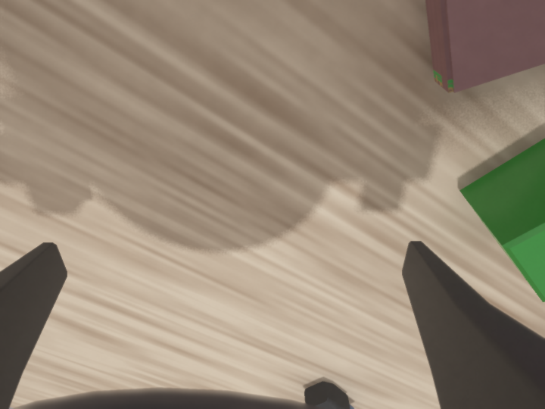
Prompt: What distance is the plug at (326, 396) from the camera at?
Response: Roughly 0.176 m from the viewpoint.

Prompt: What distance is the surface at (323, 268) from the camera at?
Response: Roughly 0.144 m from the viewpoint.

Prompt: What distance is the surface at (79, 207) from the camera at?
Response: Roughly 0.127 m from the viewpoint.

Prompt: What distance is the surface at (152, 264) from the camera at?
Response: Roughly 0.142 m from the viewpoint.

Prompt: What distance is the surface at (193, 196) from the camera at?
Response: Roughly 0.125 m from the viewpoint.

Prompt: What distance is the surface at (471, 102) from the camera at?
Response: Roughly 0.109 m from the viewpoint.

